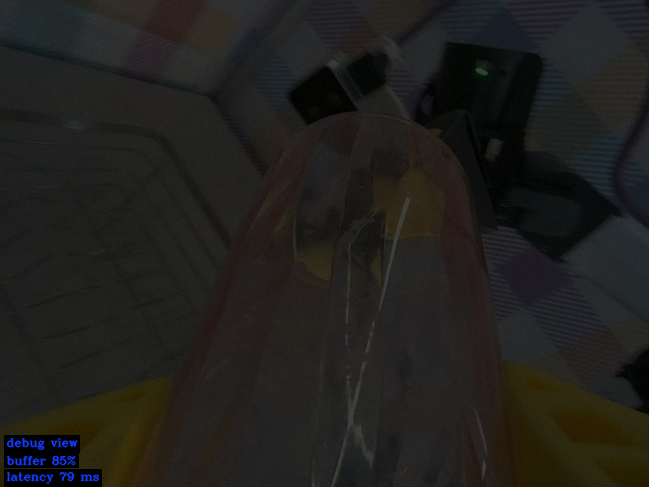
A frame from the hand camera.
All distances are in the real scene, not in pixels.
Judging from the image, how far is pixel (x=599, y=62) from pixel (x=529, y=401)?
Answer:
about 28.7 inches
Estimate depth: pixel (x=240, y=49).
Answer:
about 33.0 inches
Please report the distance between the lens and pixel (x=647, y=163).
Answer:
about 23.5 inches
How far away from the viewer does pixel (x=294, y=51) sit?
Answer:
about 32.9 inches
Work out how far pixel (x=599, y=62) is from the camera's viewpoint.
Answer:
about 23.8 inches
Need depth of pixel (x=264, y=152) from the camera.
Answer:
about 35.7 inches
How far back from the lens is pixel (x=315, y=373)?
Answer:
about 2.8 inches
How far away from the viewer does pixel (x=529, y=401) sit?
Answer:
about 2.9 inches
